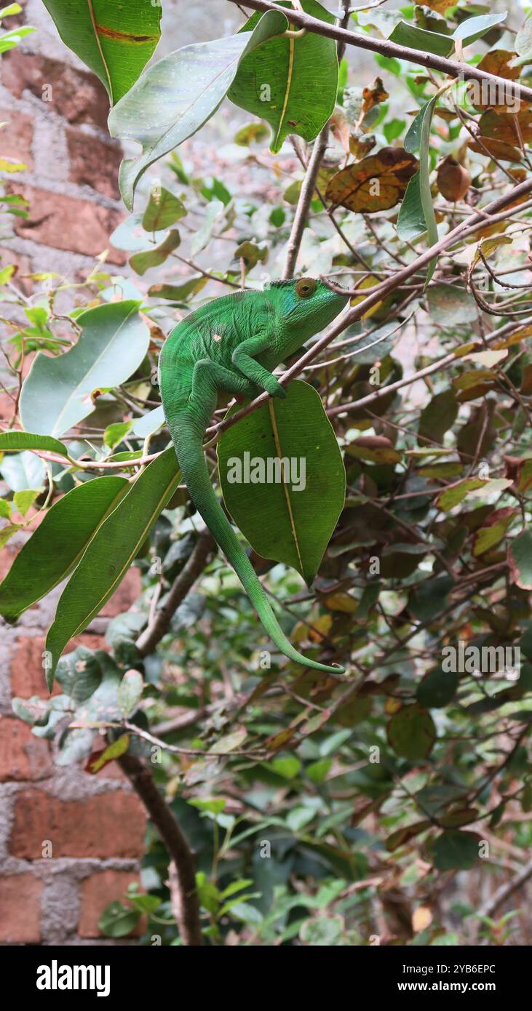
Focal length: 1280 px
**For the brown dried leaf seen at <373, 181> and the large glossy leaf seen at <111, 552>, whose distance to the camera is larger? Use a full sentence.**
In terms of distance to the camera, between the brown dried leaf seen at <373, 181> and the large glossy leaf seen at <111, 552> the larger belongs to the brown dried leaf.

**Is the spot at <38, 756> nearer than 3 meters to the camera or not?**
Yes

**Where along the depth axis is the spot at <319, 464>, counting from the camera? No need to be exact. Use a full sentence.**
The spot at <319, 464> sits 1.01 meters from the camera.

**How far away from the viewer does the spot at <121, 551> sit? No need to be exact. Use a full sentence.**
From the look of it, the spot at <121, 551> is 0.97 meters from the camera.

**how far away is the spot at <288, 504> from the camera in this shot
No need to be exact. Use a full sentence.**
The distance from the camera to the spot at <288, 504> comes out to 1.03 meters.

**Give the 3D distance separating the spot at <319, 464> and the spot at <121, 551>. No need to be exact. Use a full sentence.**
The distance of the spot at <319, 464> from the spot at <121, 551> is about 0.17 meters.

